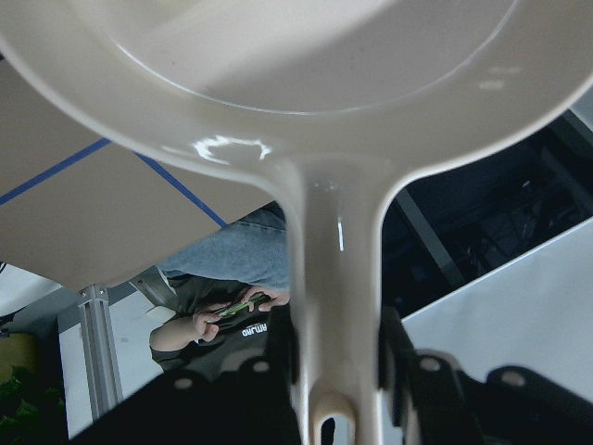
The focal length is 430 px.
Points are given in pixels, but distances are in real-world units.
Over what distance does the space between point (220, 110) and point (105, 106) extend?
0.05 meters

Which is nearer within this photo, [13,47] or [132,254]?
[13,47]

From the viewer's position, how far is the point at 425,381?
0.10 m

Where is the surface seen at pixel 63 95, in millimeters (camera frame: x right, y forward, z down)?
(-73, 131, -38)

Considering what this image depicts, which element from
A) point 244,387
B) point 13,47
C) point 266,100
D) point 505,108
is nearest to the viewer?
point 244,387

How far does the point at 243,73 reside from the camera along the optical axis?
0.18m

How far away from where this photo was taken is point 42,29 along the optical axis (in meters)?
0.14

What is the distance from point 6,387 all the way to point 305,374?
209.4 centimetres

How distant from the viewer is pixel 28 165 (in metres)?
0.44

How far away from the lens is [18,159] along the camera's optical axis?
0.43 m

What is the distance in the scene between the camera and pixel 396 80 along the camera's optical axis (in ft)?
0.62

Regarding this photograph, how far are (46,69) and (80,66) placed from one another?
1.7 cm

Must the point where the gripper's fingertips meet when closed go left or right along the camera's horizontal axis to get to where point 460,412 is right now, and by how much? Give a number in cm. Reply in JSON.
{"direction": "right", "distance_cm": 1.8}

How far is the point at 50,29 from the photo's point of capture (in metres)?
0.15

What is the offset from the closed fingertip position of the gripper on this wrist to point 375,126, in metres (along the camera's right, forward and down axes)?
(0.017, 0.017, -0.077)

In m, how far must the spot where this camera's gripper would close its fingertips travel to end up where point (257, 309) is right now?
0.92

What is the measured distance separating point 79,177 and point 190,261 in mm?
329

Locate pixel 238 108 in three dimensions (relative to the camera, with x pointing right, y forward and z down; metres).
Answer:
(-0.028, 0.183, -0.048)

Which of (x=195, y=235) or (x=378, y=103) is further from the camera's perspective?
(x=195, y=235)

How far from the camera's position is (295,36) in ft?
0.59

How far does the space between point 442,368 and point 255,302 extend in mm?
965

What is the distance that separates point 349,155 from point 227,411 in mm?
95

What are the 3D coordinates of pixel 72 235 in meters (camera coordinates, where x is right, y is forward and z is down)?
(-0.290, 0.541, 0.018)

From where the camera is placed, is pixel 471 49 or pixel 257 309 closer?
pixel 471 49

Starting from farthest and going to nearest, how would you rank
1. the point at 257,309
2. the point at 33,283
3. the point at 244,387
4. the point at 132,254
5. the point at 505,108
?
the point at 257,309
the point at 33,283
the point at 132,254
the point at 505,108
the point at 244,387

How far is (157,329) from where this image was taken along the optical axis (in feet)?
3.94

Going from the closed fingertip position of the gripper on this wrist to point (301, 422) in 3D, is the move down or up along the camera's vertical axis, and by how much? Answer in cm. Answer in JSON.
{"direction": "down", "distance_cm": 2.5}
